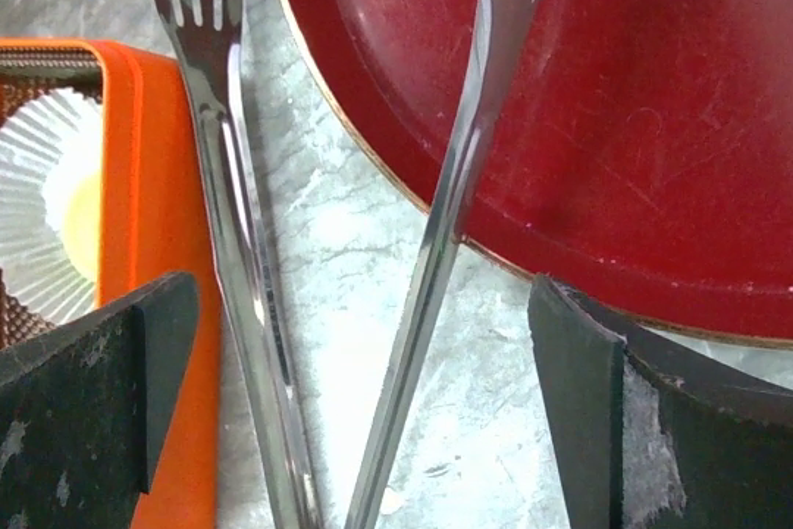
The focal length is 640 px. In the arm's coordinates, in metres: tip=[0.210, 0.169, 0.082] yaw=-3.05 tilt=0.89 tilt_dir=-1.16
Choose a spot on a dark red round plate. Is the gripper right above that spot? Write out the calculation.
Dark red round plate: pixel (740, 177)
Spot straight below the gripper: (448, 256)
Offset right in the picture ≈ 0.088 m
Offset up in the picture ≈ 0.027 m
Picture right, in the arm's axes = (cos(yaw), sin(yaw)) = (cos(-3.05), sin(-3.05)) = (-0.996, -0.091)
Picture up, in the arm's axes = (-sin(yaw), cos(yaw)) = (0.091, -0.996)
Move = offset right × picture right + offset up × picture up = 0.088 × (-0.996, -0.091) + 0.027 × (0.091, -0.996) = (-0.085, -0.035) m
Goal = tip + move = (0.210, 0.169) + (-0.085, -0.035) = (0.125, 0.134) m
Length of the move = √((-0.085)² + (-0.035)²) = 0.092 m
Lined up (within 0.02 m)? 0.092 ≥ 0.02, so no
